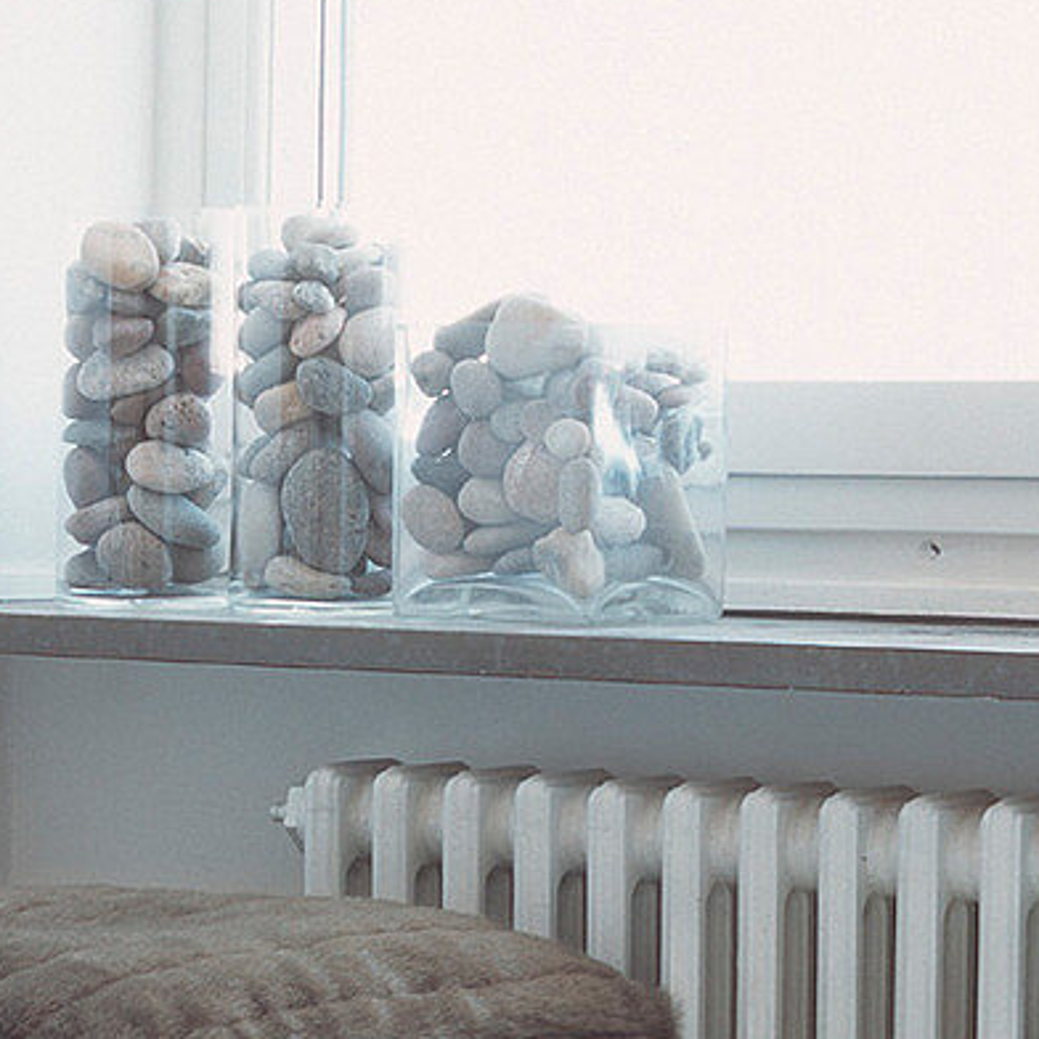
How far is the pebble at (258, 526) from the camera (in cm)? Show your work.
Opposite edges: (252, 478), (252, 587)
Physical size ≈ 6.4 cm
Size in pixels = 587 - 478 = 109 px
Focal length ≈ 3520 px
Depth = focal length × physical size / size in pixels = 3520 × 6.4 / 109 = 206.7 cm
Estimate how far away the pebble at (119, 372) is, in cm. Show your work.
Opposite edges: (76, 381), (174, 366)
Physical size ≈ 5.9 cm
Size in pixels = √((174 - 76)² + (381 - 366)²) = 99 px
Depth = focal length × physical size / size in pixels = 3520 × 5.9 / 99 = 209.8 cm
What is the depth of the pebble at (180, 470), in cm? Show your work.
Opposite edges: (125, 458), (224, 483)
Physical size ≈ 6.1 cm
Size in pixels = √((224 - 125)² + (483 - 458)²) = 102 px
Depth = focal length × physical size / size in pixels = 3520 × 6.1 / 102 = 210.5 cm
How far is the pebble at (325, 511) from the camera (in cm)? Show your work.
Opposite edges: (326, 446), (326, 572)
Physical size ≈ 7.3 cm
Size in pixels = 572 - 446 = 126 px
Depth = focal length × physical size / size in pixels = 3520 × 7.3 / 126 = 203.9 cm
